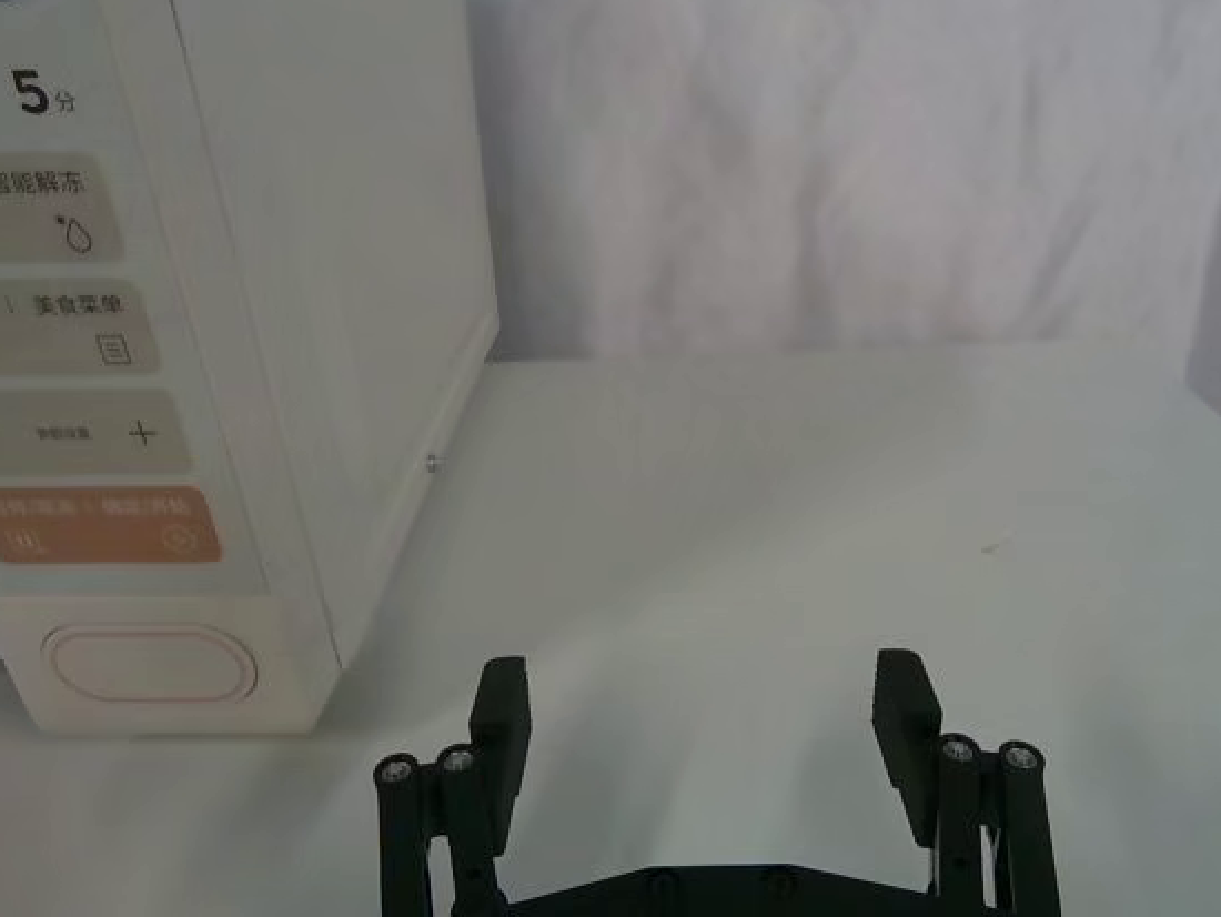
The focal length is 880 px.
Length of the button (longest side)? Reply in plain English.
Roughly 6 centimeters.
